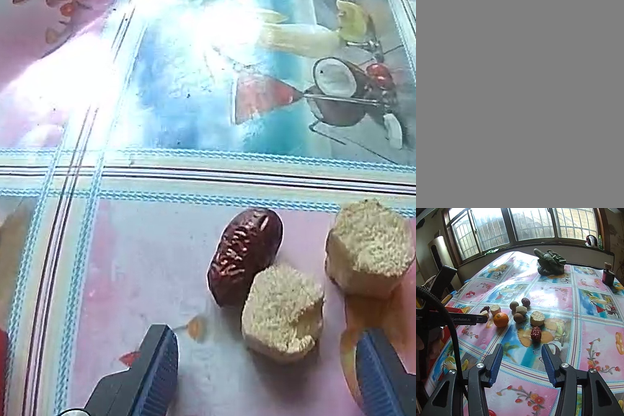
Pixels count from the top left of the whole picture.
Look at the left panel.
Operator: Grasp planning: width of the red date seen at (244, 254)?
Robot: Something like 1.7 centimeters.
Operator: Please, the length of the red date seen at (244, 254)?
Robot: About 3.2 centimeters.
